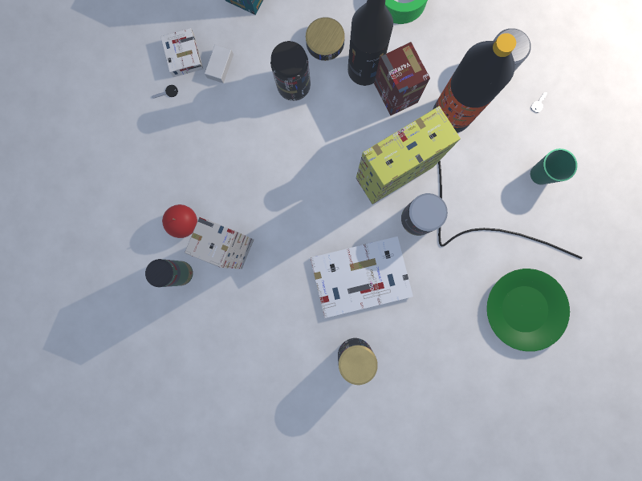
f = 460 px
Operator: Work out how far the bottle at <477, 80> is from the camera's viewpoint. Give it in millimetres. Format: JSON
Robot: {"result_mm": 767}
Operator: How far away from the viewer does the cup at <555, 167> sit? Give it in millimetres. Format: JSON
Robot: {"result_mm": 974}
Operator: How far is the key at <168, 91> from me, looking through this camera? Give it in millimetres. Format: JSON
Robot: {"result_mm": 1025}
